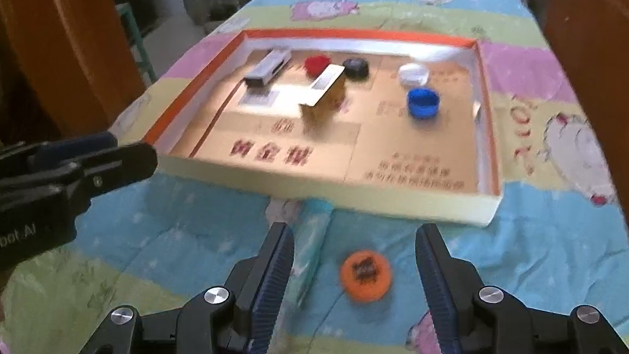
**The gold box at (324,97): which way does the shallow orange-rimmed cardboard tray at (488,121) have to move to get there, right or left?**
left

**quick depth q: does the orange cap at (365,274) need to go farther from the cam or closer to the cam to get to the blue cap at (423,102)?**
farther

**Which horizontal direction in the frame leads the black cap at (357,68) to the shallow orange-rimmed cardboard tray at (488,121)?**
right

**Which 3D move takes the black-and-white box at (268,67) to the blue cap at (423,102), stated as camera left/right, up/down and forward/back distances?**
6.4 inches right, 1.9 inches down, 2.0 inches back

